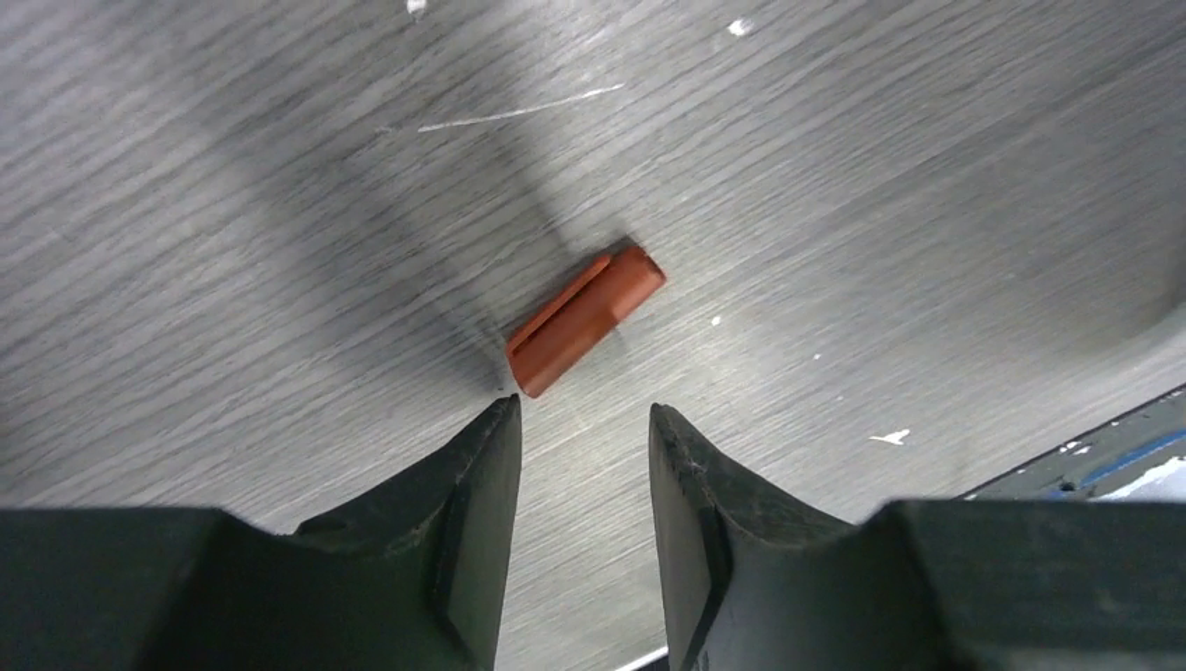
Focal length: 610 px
Physically, the red-brown marker cap is about 4.1 centimeters in length.
The real width of the red-brown marker cap is roughly 1.4 centimeters.
The distance from the camera to the red-brown marker cap is 13.6 centimeters.
The photo places the grey wood-grain table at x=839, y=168 at a depth of 13.7 centimeters.
